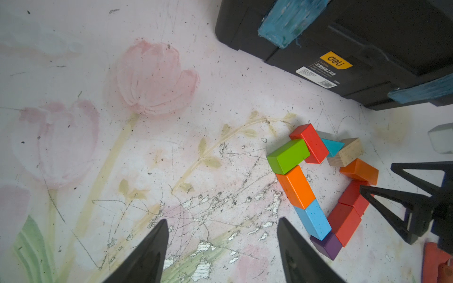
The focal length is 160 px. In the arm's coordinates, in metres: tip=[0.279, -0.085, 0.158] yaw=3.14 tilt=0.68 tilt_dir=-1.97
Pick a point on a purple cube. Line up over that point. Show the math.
Purple cube: pixel (327, 246)
Going straight down, the gripper lands at: (194, 190)
Offset right in the image ≈ 0.210 m
Offset up in the image ≈ -0.088 m
Image right, in the arm's axes = (cos(yaw), sin(yaw)) = (cos(3.14), sin(3.14)) = (-1.000, 0.002)
Image up, in the arm's axes = (-sin(yaw), cos(yaw)) = (-0.002, -1.000)
Move = offset right × image right + offset up × image up = 0.210 × (-1.000, 0.002) + (-0.088) × (-0.002, -1.000) = (-0.210, 0.088) m
Goal = tip + move = (0.279, -0.085) + (-0.210, 0.088) = (0.069, 0.003) m
Length of the move = √((-0.210)² + 0.088²) = 0.228 m
Lined up to begin with (within 0.02 m)? 0.228 ≥ 0.02, so no
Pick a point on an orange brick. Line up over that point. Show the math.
Orange brick: pixel (296, 187)
Going straight down, the gripper lands at: (194, 190)
Offset right in the image ≈ 0.155 m
Offset up in the image ≈ 0.000 m
Image right, in the arm's axes = (cos(yaw), sin(yaw)) = (cos(3.14), sin(3.14)) = (-1.000, 0.002)
Image up, in the arm's axes = (-sin(yaw), cos(yaw)) = (-0.002, -1.000)
Move = offset right × image right + offset up × image up = 0.155 × (-1.000, 0.002) + 0.000 × (-0.002, -1.000) = (-0.155, 0.000) m
Goal = tip + move = (0.279, -0.085) + (-0.155, 0.000) = (0.124, -0.085) m
Length of the move = √((-0.155)² + 0.000²) = 0.155 m
Lined up to begin with (within 0.02 m)? 0.155 ≥ 0.02, so no
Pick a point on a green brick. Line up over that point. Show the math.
Green brick: pixel (288, 155)
Going straight down, the gripper lands at: (194, 190)
Offset right in the image ≈ 0.142 m
Offset up in the image ≈ 0.046 m
Image right, in the arm's axes = (cos(yaw), sin(yaw)) = (cos(3.14), sin(3.14)) = (-1.000, 0.002)
Image up, in the arm's axes = (-sin(yaw), cos(yaw)) = (-0.002, -1.000)
Move = offset right × image right + offset up × image up = 0.142 × (-1.000, 0.002) + 0.046 × (-0.002, -1.000) = (-0.142, -0.046) m
Goal = tip + move = (0.279, -0.085) + (-0.142, -0.046) = (0.137, -0.131) m
Length of the move = √((-0.142)² + (-0.046)²) = 0.149 m
Lined up to begin with (within 0.02 m)? 0.149 ≥ 0.02, so no
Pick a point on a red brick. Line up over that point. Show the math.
Red brick: pixel (309, 143)
Going straight down, the gripper lands at: (194, 190)
Offset right in the image ≈ 0.185 m
Offset up in the image ≈ 0.065 m
Image right, in the arm's axes = (cos(yaw), sin(yaw)) = (cos(3.14), sin(3.14)) = (-1.000, 0.002)
Image up, in the arm's axes = (-sin(yaw), cos(yaw)) = (-0.002, -1.000)
Move = offset right × image right + offset up × image up = 0.185 × (-1.000, 0.002) + 0.065 × (-0.002, -1.000) = (-0.185, -0.065) m
Goal = tip + move = (0.279, -0.085) + (-0.185, -0.065) = (0.094, -0.150) m
Length of the move = √((-0.185)² + (-0.065)²) = 0.196 m
Lined up to begin with (within 0.02 m)? 0.196 ≥ 0.02, so no
